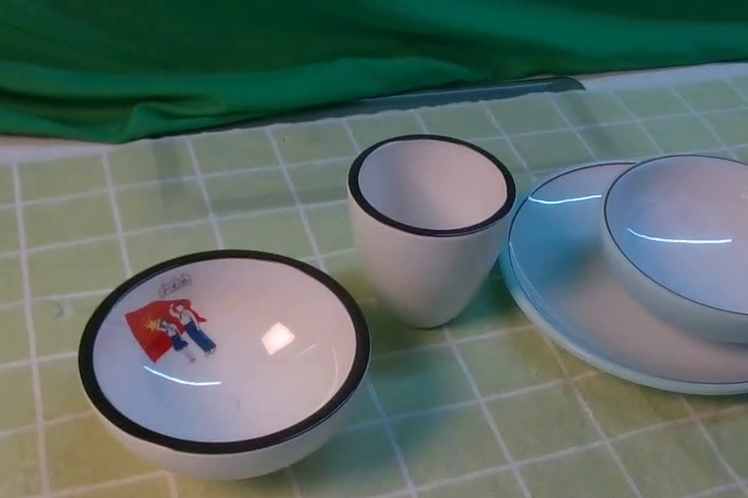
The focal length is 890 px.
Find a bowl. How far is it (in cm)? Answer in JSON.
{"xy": [224, 340], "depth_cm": 40.8}
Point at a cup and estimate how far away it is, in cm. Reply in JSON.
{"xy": [432, 191], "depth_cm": 43.9}
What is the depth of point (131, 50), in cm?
52.8
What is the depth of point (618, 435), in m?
0.416
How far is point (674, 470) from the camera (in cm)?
40.5
